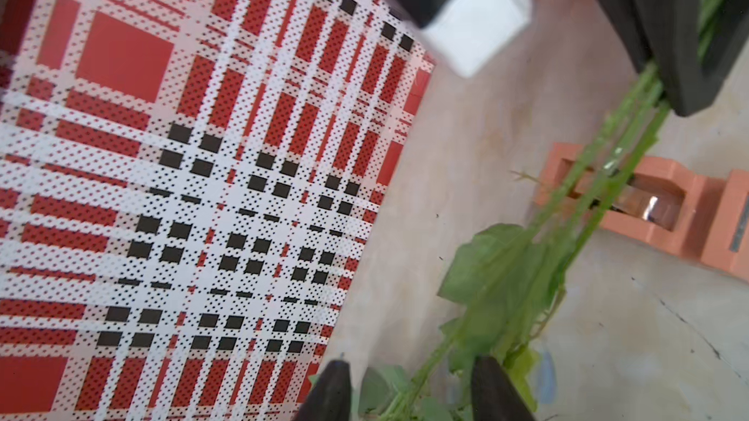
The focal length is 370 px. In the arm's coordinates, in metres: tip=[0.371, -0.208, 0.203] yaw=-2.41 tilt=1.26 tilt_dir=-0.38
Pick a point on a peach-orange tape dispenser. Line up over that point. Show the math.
Peach-orange tape dispenser: at (663, 193)
Where the gripper would land: (707, 394)
Offset right in the picture: about 0.026 m (measured in the arm's xy plane; from this camera angle, the point appears left of the landing spot)
Offset up in the picture: about 0.089 m
Picture right, in the arm's axes = (cos(yaw), sin(yaw)) = (cos(-2.41), sin(-2.41)) = (-0.744, -0.668)
Picture up, in the arm's axes = (-sin(yaw), cos(yaw)) = (0.668, -0.744)
Move = offset right * picture right + offset up * picture up = 0.026 * (-0.744, -0.668) + 0.089 * (0.668, -0.744) = (0.040, -0.084) m
Goal = tip + move = (0.371, -0.208) + (0.040, -0.084) = (0.411, -0.292) m
Distance to move = sqrt(0.040^2 + (-0.084)^2) = 0.093 m
Already lined up (within 0.02 m)? 0.093 >= 0.02, so no
